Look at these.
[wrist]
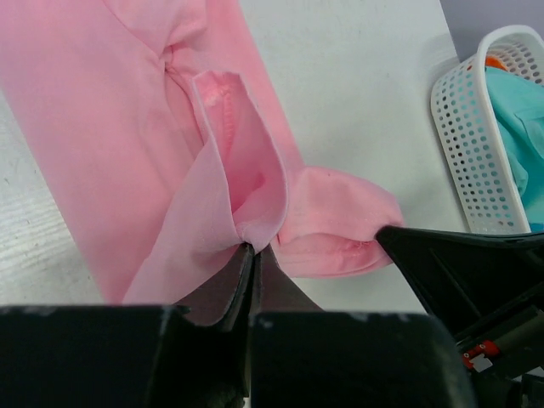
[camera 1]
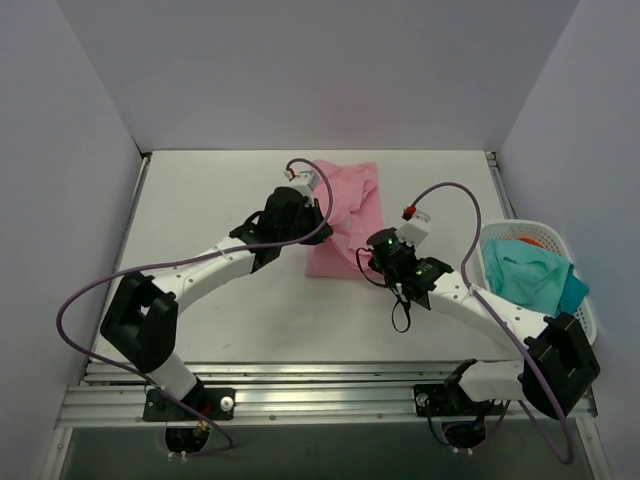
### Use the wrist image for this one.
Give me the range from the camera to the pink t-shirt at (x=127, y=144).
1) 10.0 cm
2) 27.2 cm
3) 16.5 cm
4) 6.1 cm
2)

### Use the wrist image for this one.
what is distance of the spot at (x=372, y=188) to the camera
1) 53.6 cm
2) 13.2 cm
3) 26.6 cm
3)

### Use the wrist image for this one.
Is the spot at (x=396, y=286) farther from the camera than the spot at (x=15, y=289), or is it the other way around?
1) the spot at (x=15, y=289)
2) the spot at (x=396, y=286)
2)

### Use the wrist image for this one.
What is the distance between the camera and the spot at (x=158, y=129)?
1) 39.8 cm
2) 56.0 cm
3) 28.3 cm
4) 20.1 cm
3)

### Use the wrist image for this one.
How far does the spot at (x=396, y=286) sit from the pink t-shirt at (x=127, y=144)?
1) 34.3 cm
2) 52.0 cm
1)

